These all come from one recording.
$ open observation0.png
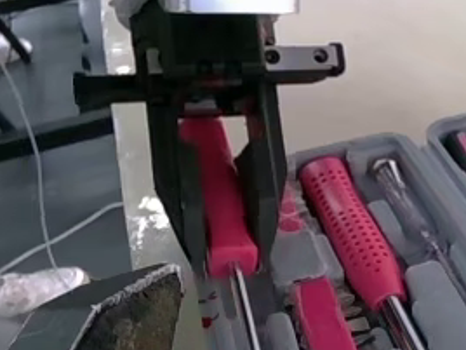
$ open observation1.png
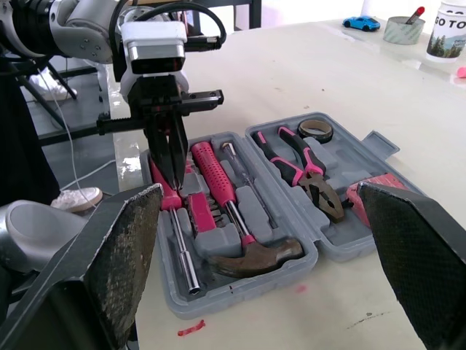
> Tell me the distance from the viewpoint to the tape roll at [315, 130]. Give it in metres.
0.358
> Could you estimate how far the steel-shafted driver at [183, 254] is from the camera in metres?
0.232
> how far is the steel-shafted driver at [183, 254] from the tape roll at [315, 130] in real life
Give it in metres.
0.225
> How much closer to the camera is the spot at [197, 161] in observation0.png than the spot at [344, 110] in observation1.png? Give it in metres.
0.155
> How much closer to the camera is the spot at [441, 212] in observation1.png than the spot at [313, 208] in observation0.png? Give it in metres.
0.255
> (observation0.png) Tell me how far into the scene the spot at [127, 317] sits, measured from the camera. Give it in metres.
0.083
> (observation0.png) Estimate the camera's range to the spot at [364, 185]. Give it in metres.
0.331
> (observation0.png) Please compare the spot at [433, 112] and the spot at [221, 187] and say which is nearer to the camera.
spot at [221, 187]
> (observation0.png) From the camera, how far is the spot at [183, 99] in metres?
0.275
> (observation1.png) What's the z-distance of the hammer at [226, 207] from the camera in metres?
0.268
